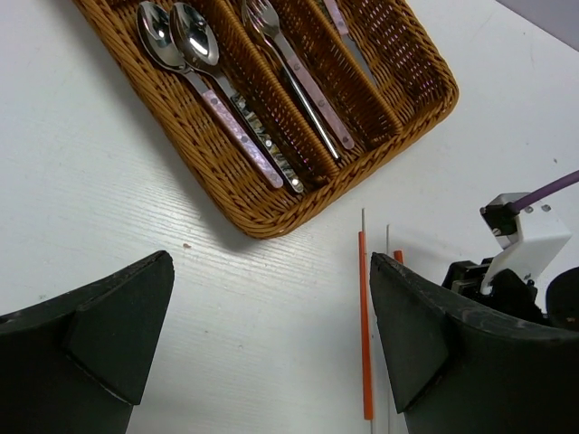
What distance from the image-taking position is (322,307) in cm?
35.7

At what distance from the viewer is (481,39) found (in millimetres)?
506

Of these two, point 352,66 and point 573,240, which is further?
point 573,240

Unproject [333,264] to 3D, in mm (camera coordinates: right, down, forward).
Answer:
(53, 46, 369)

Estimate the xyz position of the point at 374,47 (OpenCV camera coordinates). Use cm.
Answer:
(11.0, -20.8, 42.4)

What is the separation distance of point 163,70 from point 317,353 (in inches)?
12.29

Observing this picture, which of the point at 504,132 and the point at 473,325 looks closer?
the point at 473,325

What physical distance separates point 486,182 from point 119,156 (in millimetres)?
435

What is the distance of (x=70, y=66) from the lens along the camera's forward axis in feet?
1.055

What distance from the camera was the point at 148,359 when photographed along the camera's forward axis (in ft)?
0.408

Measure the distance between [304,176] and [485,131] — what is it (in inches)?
11.14

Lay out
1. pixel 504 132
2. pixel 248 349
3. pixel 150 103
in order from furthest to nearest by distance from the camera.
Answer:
pixel 504 132 → pixel 248 349 → pixel 150 103

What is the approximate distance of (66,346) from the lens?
0.256 ft

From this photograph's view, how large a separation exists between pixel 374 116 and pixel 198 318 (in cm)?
26.3

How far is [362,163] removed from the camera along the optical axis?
0.332m

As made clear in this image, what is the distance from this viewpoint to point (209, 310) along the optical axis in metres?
0.323

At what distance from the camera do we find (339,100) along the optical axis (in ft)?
1.277
